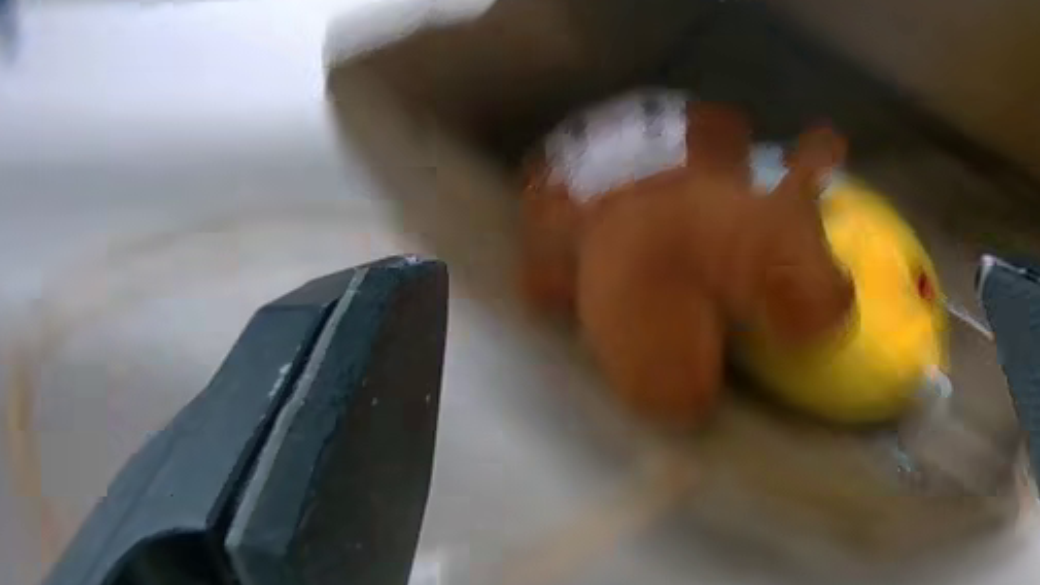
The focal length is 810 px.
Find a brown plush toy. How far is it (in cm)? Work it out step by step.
Position in the image: (655, 242)
Endpoints: (522, 258), (833, 258)
Apparent size = 833 - 522 = 311 px
Actual size ≈ 7.9 cm
Distance from the camera = focal length · actual size / apparent size = 810 · 7.9 / 311 = 20.6 cm
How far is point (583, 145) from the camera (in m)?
0.232
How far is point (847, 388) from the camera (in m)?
0.213
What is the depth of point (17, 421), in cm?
22.3
